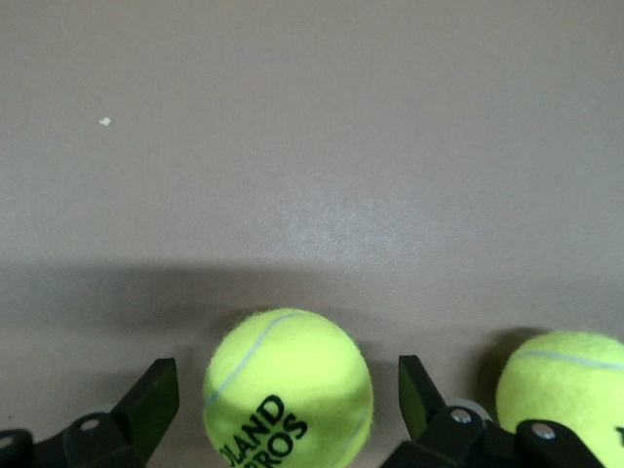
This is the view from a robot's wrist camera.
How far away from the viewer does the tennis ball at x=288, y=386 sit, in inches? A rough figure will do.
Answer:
5 inches
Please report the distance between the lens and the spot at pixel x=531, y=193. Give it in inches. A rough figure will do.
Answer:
8 inches
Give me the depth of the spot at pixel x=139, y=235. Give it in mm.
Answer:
182 millimeters
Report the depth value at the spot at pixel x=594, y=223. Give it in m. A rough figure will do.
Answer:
0.20 meters
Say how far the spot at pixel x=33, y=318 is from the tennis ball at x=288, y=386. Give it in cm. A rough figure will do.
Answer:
13 centimeters
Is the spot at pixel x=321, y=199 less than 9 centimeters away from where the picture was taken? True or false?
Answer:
false
